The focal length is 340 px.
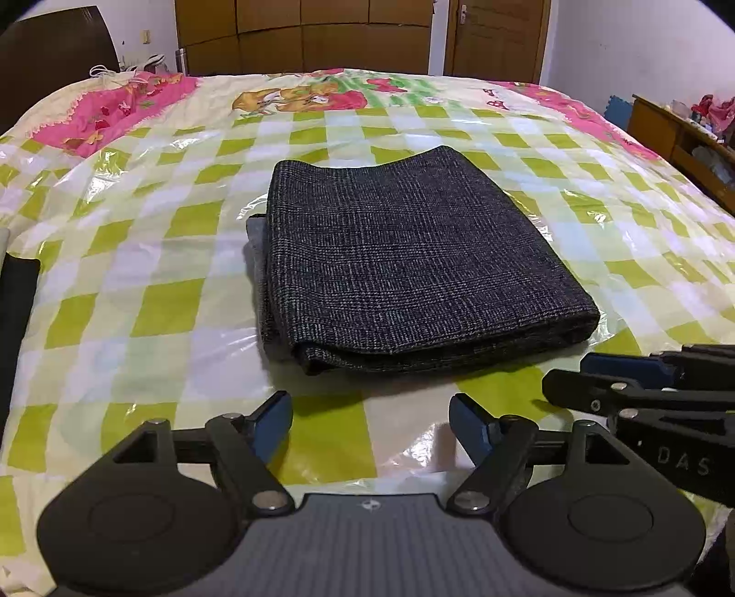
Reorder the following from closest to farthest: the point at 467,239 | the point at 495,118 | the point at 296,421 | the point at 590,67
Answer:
1. the point at 296,421
2. the point at 467,239
3. the point at 495,118
4. the point at 590,67

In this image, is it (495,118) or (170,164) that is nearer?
(170,164)

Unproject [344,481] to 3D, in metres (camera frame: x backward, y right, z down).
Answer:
(-0.159, -0.012, 0.081)

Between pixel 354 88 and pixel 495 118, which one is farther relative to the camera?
pixel 354 88

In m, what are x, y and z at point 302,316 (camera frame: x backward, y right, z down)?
(-0.174, -0.034, -0.002)

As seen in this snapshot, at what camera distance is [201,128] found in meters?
0.510

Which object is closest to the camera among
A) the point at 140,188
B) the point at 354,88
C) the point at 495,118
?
the point at 140,188

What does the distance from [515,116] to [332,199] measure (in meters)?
0.547

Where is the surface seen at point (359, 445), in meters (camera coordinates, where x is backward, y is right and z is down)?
(-0.172, -0.005, 0.066)

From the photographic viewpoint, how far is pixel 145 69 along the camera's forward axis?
3.236 feet

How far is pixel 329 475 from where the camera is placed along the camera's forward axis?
16.0 centimetres

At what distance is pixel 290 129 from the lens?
1.596ft

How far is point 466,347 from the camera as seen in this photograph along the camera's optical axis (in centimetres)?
19.2

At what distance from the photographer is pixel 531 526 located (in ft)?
0.161

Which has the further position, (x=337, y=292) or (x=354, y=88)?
(x=354, y=88)

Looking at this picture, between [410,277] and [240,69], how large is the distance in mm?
2353

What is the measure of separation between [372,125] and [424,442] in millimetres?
509

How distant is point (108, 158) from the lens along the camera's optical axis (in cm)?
39.3

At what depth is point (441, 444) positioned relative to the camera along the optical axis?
0.172 metres

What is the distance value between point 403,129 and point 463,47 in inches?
99.85

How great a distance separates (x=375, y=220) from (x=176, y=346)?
17.0 centimetres

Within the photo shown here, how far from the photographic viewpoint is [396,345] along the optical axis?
181mm

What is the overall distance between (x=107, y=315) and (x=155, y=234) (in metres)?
0.104
